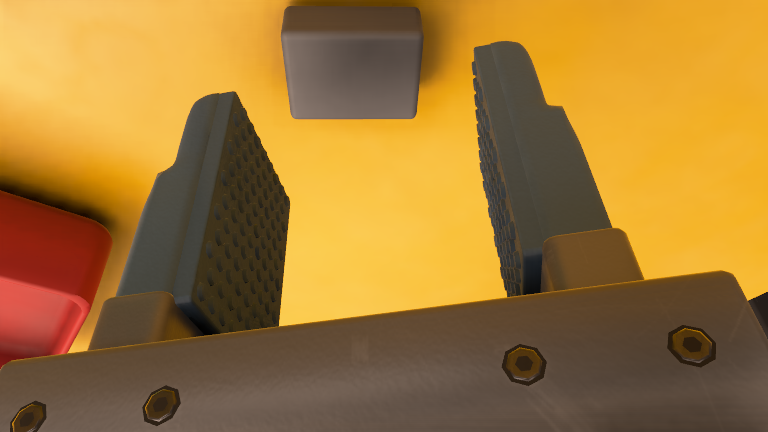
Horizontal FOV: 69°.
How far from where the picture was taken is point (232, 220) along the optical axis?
0.349 ft

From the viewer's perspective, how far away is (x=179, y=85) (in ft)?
0.57

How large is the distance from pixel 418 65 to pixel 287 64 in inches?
1.41

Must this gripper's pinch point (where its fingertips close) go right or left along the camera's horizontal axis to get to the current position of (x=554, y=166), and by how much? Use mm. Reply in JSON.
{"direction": "right", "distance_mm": 30}

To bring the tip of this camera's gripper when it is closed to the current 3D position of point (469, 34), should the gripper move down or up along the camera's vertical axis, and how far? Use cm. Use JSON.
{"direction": "up", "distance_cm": 3.4}

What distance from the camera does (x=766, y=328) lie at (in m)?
0.45

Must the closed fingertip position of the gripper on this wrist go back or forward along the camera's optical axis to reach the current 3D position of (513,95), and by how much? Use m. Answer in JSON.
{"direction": "back", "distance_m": 0.030}

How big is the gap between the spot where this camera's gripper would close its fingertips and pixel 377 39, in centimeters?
3.2

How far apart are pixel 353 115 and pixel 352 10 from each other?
0.03 meters

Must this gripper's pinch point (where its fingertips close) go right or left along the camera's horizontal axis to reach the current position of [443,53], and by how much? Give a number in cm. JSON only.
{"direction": "right", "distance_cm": 2.1}

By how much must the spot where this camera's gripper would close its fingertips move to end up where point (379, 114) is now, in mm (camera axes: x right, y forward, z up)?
(2, 36, 11)

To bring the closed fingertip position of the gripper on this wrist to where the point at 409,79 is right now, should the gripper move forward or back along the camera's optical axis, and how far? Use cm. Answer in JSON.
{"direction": "forward", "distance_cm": 2.7}

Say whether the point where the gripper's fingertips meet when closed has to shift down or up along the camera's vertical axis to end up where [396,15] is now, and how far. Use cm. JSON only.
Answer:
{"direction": "up", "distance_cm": 3.5}

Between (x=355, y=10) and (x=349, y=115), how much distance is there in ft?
0.10

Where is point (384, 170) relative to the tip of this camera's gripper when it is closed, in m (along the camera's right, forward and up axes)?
(0.004, 0.076, -0.002)

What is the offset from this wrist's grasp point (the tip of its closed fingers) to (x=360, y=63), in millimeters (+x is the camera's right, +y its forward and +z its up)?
(-3, 22, 23)

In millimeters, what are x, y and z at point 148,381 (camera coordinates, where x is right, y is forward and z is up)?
(-29, 69, -21)

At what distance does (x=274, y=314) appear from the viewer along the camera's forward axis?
0.395 ft

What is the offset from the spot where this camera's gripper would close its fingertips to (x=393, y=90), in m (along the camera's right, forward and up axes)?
(0.006, 0.029, 0.017)

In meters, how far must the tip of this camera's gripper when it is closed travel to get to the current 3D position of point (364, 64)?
0.03
